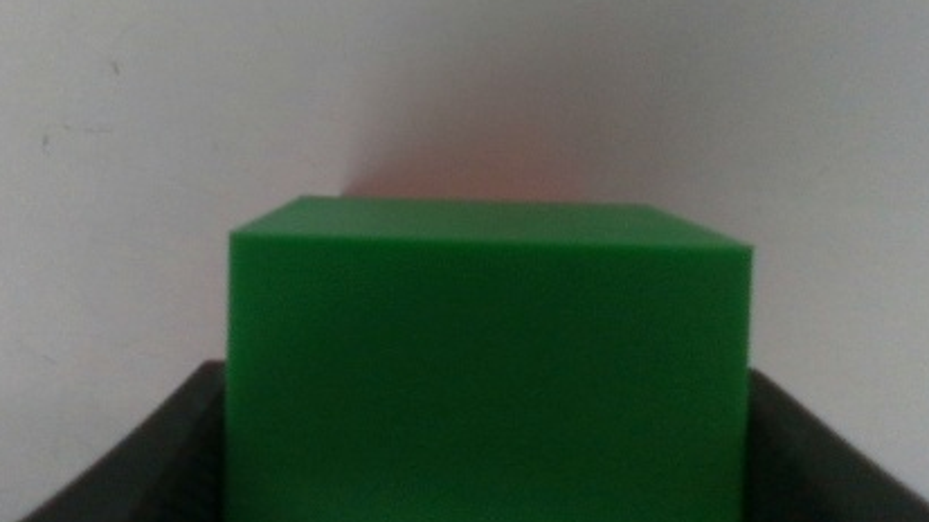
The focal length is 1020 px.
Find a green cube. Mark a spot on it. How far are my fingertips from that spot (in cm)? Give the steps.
Where the fingertips would meet: pixel (473, 437), depth ≈ 11.9 cm
Green cube: pixel (489, 347), depth ≈ 10.5 cm
Forward = object depth − fingertip depth = 10.5 − 11.9 = -1.4 cm
Right of the fingertips ≈ 0.1 cm
Down from the fingertips ≈ -1.3 cm
Distance = √(forward² + right² + down²) = √((-1.4)² + 0.1² + (-1.3)²) = 1.9 cm
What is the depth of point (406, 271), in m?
0.11
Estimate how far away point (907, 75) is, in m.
0.19
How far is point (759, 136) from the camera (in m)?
0.20
